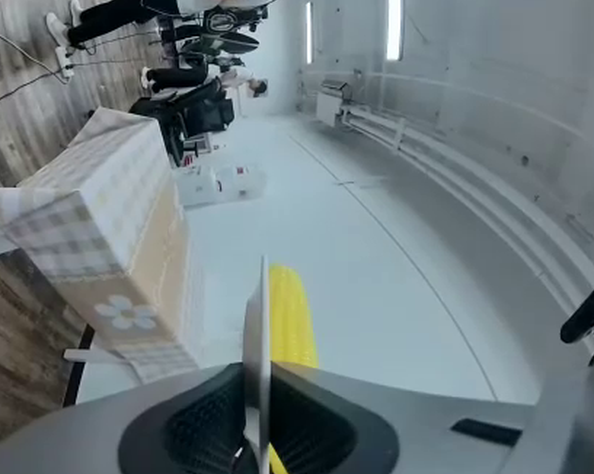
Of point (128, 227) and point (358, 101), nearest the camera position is point (128, 227).
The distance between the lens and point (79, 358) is 64.8 centimeters.
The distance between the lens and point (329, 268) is 139.9 centimeters.
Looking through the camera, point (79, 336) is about 75.3 centimeters away.
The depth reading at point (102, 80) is 120.7 centimeters.
